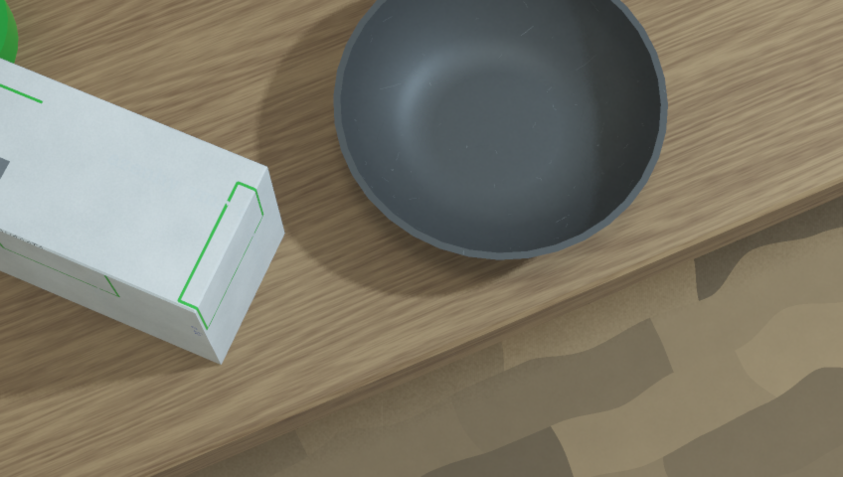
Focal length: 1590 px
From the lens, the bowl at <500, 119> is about 70.1cm away.
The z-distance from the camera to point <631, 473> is 139.8cm.
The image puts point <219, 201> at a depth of 60.7cm.
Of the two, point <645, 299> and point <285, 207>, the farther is point <645, 299>.
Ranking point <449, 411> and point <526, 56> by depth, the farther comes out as point <449, 411>.
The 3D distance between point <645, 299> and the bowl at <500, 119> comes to 77.4cm.
